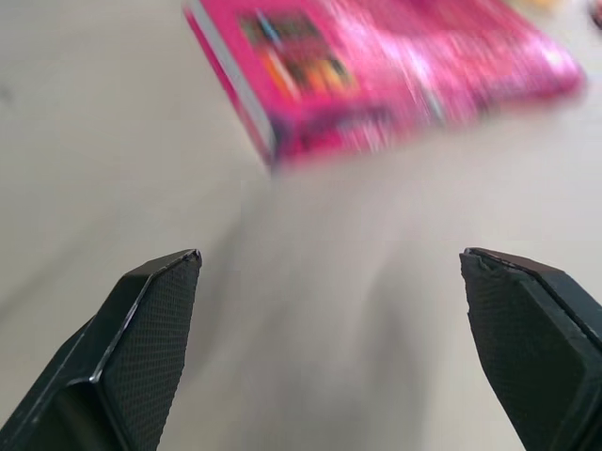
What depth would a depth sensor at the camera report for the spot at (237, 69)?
Approx. 17.0 centimetres
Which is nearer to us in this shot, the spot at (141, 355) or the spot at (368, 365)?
The spot at (141, 355)
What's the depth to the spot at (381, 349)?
Approx. 13.7 centimetres
